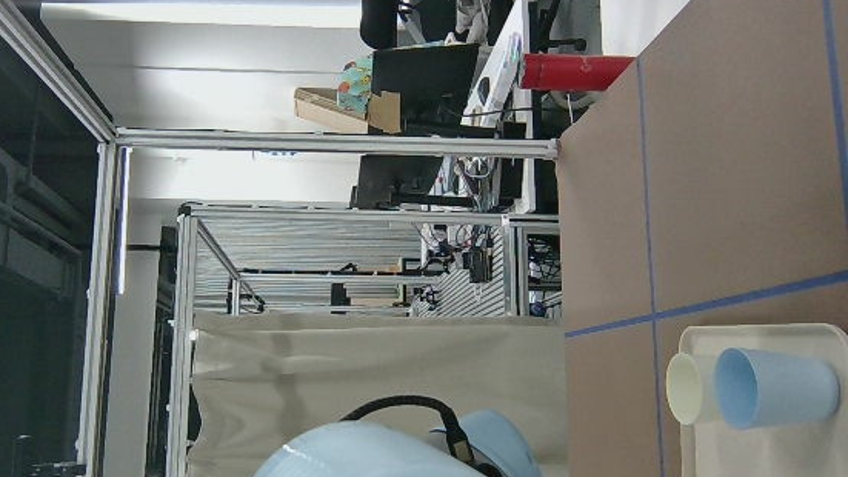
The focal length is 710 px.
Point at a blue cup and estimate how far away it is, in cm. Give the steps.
Position in the image: (764, 388)
Endpoints: (777, 353), (777, 425)
Apparent size = 425 - 353 = 72 px
True size ≈ 6.5 cm
Distance from the camera = focal length · true size / apparent size = 710 · 6.5 / 72 = 64.1 cm
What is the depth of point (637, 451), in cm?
106.6
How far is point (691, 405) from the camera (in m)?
0.742
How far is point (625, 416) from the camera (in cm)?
111.3
